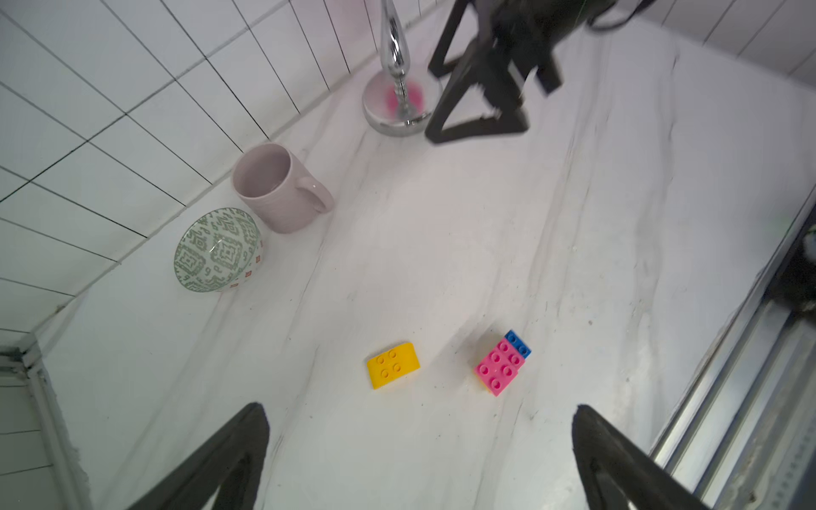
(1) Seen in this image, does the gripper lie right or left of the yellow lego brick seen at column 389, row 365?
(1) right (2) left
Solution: 1
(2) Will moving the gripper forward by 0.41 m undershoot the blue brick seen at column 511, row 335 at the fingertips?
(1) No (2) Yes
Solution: 1
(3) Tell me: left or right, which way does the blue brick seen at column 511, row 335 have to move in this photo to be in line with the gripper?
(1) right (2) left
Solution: 2
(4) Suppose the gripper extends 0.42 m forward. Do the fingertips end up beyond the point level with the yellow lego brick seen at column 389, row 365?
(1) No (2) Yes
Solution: 2
